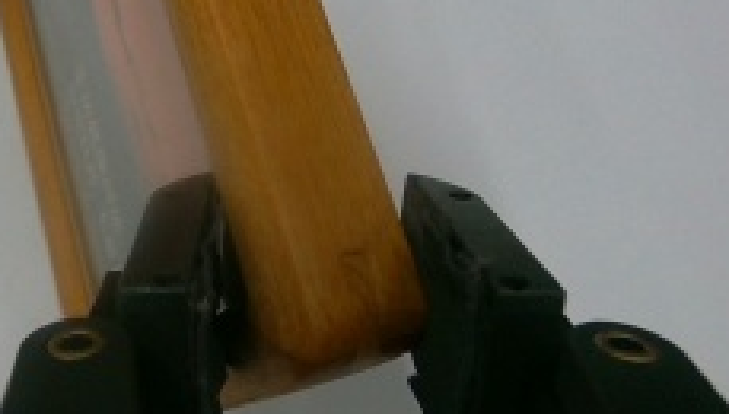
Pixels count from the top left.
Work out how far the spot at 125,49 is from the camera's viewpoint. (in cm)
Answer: 12.1 cm
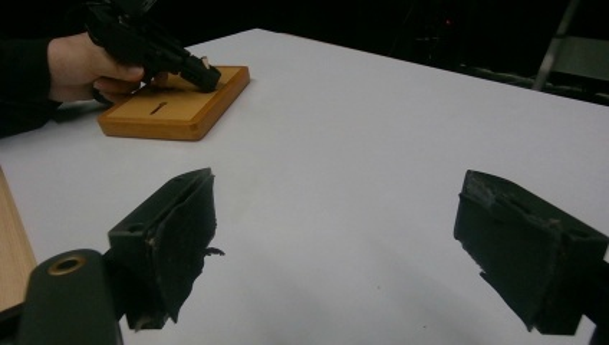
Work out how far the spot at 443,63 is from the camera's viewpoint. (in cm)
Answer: 185.0 cm
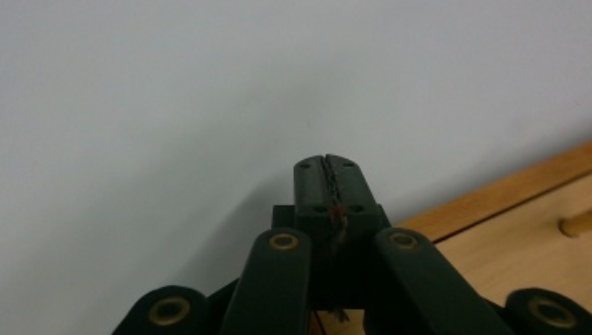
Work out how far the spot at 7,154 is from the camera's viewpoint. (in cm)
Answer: 13.2 cm
